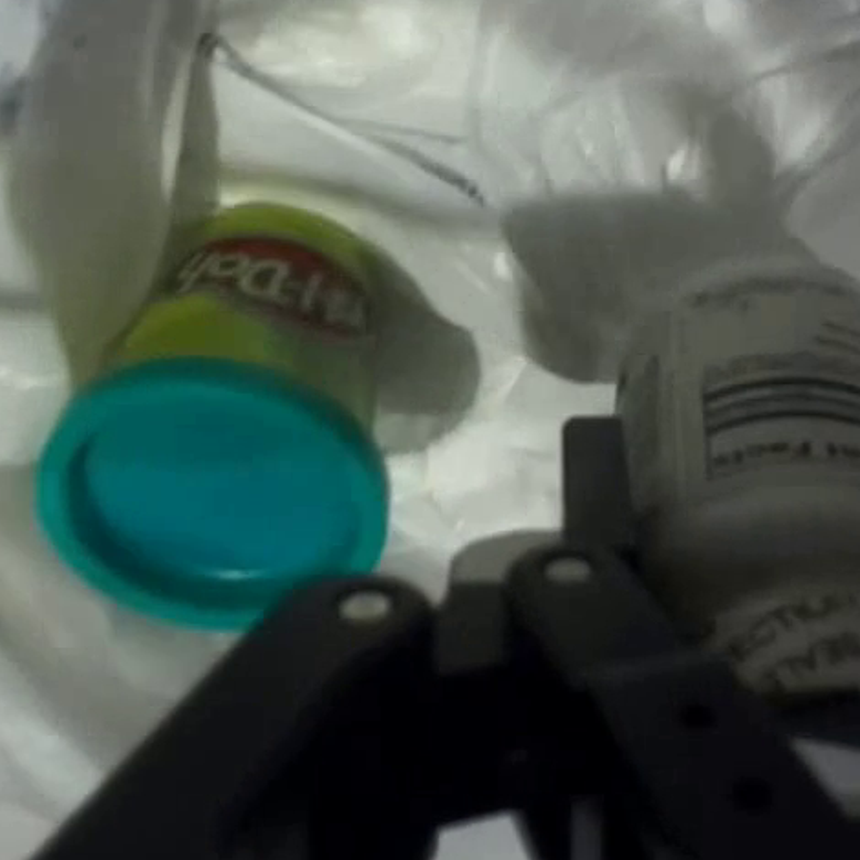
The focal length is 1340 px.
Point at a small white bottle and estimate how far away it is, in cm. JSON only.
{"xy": [769, 383], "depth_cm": 15.0}
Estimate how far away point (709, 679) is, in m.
0.10
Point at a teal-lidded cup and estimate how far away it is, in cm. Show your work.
Position in the image: (215, 485)
Edge pixels: (142, 613), (370, 244)
Span in the image = sqrt((370 - 142)^2 + (613 - 244)^2) = 434 px
True span ≈ 6.5 cm
Distance from the camera = focal length * true span / span in the image = 1340 * 6.5 / 434 = 20.1 cm
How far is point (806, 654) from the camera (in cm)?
12.7
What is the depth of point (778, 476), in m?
0.14
